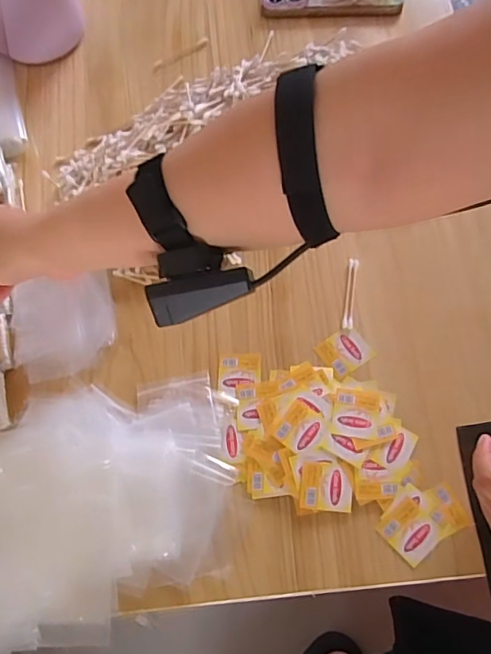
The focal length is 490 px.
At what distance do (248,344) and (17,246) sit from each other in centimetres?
21.7

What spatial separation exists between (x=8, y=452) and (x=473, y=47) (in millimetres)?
397

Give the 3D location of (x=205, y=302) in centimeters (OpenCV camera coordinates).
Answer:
(-2.6, -1.3, 32.8)

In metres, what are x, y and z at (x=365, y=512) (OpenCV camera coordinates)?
(0.101, 0.157, 0.388)

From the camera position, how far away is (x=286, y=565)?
38.1 centimetres

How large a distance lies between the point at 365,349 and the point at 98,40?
1.592 feet

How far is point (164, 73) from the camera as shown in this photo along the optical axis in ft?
1.975

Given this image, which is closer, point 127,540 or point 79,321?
point 127,540

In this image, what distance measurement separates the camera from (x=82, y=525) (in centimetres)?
37.3

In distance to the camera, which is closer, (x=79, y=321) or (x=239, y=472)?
(x=239, y=472)

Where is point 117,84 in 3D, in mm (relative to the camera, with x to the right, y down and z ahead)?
(-145, -271, 604)

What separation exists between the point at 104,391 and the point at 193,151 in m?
0.241

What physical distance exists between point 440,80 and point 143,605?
402 mm

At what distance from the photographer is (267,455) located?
0.407 meters

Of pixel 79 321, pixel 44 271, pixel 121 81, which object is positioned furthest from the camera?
pixel 121 81

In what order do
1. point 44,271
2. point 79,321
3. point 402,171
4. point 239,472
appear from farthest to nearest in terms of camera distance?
point 79,321, point 239,472, point 44,271, point 402,171

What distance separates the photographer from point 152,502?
390mm

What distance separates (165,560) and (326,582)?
0.133 meters

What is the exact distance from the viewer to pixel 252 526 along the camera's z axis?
15.48 inches

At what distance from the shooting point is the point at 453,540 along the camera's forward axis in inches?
14.79

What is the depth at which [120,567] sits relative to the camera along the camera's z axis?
0.370 metres

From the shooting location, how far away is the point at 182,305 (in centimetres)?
32.8

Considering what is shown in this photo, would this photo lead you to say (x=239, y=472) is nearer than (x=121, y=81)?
Yes
